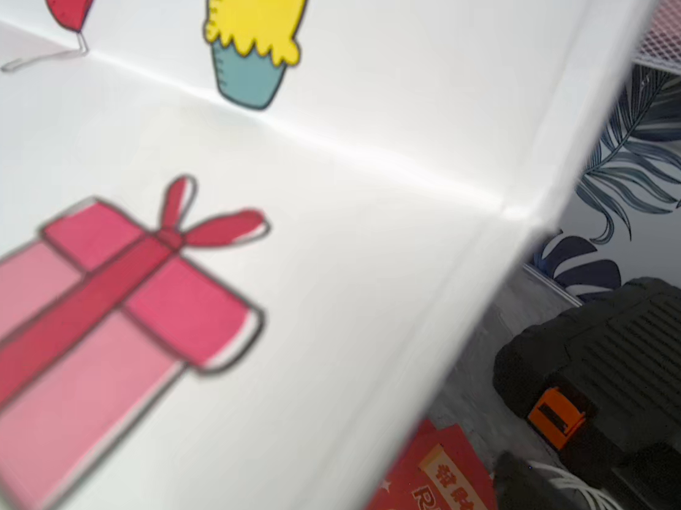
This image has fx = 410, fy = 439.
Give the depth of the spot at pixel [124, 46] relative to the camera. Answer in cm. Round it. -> Maybe 12 cm.
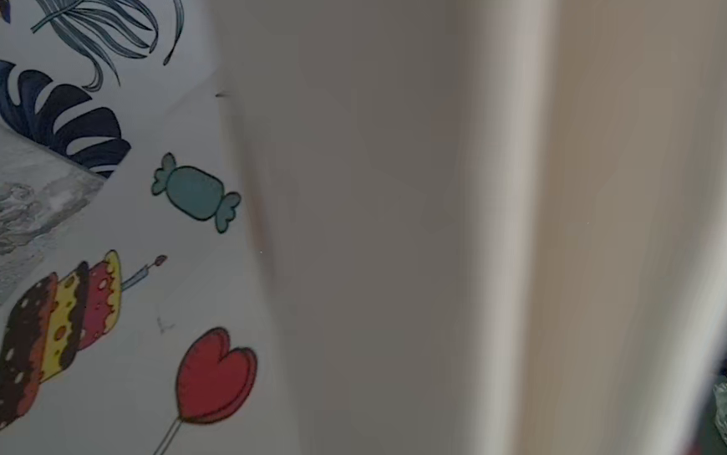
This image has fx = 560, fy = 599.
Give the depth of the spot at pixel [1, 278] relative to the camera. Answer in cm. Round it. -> Maybe 59 cm.
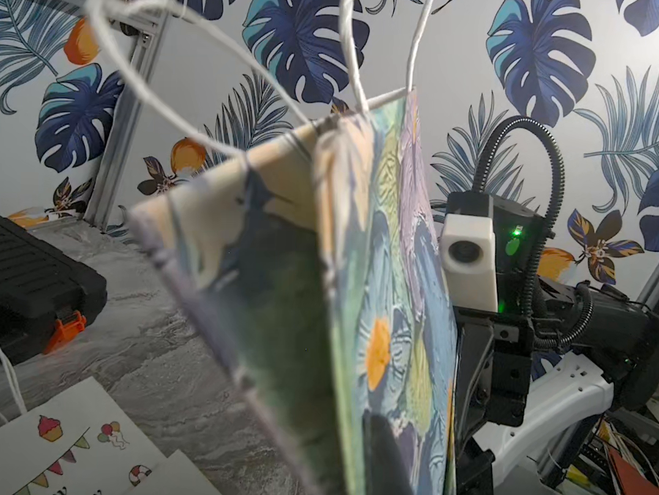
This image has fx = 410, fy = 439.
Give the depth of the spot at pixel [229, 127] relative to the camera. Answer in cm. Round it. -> Maybe 83 cm.
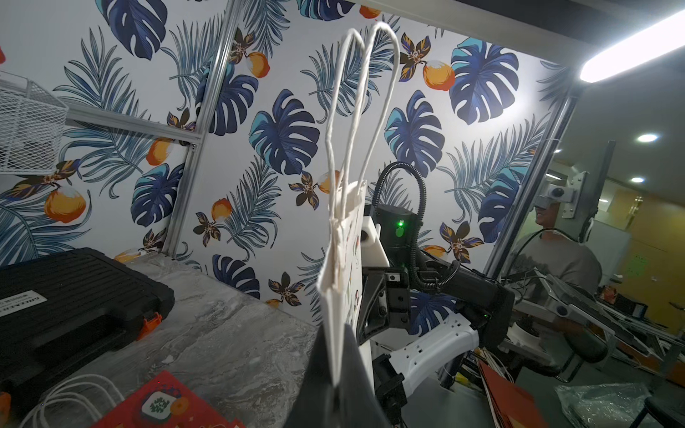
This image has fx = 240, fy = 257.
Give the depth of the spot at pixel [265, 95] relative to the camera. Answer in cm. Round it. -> Maybe 80 cm.
